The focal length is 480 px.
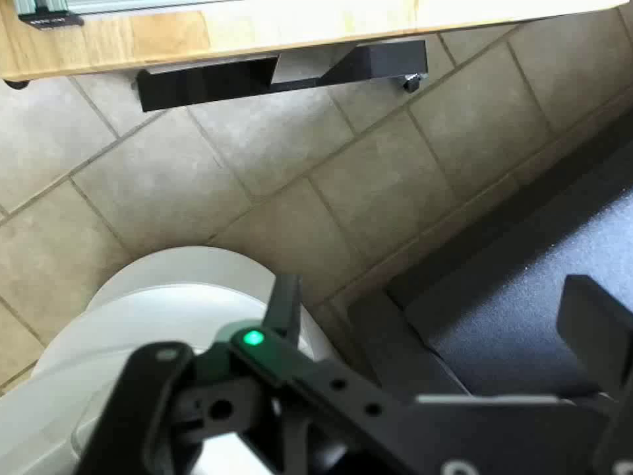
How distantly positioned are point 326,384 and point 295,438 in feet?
0.049

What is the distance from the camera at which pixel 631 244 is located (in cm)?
89.1

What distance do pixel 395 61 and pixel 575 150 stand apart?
0.601 metres

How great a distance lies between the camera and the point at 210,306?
0.909 m

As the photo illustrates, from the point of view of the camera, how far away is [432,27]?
46.4 cm

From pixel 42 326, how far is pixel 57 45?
101.7 cm

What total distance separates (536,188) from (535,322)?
1.446 ft

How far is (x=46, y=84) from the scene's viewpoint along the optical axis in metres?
1.125

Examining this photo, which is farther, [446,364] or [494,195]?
[494,195]

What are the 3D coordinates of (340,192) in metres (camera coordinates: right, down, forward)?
(0.064, -0.117, 1.267)

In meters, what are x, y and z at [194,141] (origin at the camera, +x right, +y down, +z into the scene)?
(-0.296, -0.234, 1.192)

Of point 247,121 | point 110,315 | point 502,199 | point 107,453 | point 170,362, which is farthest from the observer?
point 502,199

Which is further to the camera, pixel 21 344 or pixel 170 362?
pixel 21 344

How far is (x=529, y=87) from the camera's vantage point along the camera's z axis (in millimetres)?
1267

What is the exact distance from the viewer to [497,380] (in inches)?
36.51

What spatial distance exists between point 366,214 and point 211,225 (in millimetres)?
406

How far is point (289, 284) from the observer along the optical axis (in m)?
0.147

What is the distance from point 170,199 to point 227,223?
0.492 feet

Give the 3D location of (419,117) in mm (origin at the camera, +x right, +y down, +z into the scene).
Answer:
(267, -314, 1249)

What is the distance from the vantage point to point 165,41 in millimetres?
436

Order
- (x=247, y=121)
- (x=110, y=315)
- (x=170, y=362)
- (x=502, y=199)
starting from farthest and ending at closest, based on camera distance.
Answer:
(x=502, y=199) → (x=247, y=121) → (x=110, y=315) → (x=170, y=362)

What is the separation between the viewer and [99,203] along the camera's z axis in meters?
1.196

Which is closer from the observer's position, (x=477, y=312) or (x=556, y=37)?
(x=477, y=312)
